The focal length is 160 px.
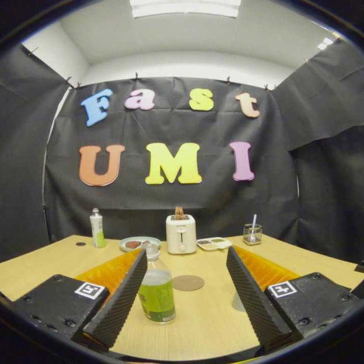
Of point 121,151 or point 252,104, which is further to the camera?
point 252,104

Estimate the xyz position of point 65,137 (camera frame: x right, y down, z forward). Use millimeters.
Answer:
(-811, -350, 866)

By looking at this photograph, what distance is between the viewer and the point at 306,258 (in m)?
0.387

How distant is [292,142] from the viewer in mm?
994

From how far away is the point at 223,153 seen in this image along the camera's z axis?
1005 mm

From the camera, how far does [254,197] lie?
0.974 metres

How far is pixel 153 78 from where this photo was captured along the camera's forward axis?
3.367 feet

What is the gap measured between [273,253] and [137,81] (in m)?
1.527

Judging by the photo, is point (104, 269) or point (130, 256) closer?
point (104, 269)

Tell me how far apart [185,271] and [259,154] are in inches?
37.38

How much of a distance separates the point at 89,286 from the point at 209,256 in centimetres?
59.0

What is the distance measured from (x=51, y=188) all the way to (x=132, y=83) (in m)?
1.054

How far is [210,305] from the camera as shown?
0.788 feet

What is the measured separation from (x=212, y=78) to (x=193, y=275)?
152.7 cm

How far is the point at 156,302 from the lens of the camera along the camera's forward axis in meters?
0.177

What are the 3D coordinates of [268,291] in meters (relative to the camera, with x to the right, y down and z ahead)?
(0.047, 0.069, 0.059)

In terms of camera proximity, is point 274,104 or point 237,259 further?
point 274,104

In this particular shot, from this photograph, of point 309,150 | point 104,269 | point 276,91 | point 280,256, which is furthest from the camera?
point 276,91

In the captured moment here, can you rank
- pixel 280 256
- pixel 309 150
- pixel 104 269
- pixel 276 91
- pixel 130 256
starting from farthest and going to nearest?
pixel 276 91
pixel 309 150
pixel 280 256
pixel 130 256
pixel 104 269

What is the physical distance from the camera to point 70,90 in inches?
36.70

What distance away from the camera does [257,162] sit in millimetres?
1016

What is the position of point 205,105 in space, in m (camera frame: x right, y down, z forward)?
(0.162, -0.625, 1.037)

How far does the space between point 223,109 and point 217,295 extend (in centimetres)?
121.3
